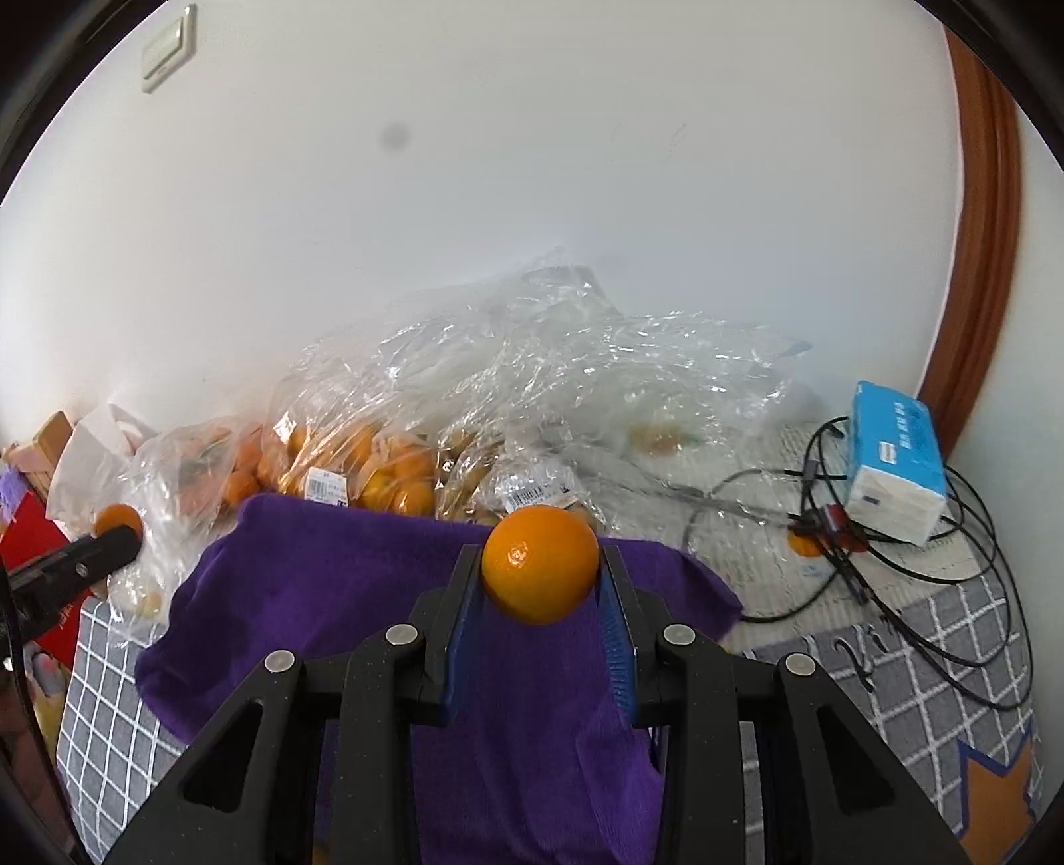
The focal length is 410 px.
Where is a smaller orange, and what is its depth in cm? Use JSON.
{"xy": [540, 557], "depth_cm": 10.1}
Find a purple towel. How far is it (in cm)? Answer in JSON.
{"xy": [537, 773], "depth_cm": 16.4}
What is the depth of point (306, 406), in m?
0.32
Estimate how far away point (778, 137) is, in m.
0.21
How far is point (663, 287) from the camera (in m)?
0.30
